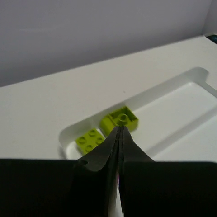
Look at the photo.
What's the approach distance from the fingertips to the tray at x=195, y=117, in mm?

88mm.

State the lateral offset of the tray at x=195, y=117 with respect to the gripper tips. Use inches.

Right 4.4in.

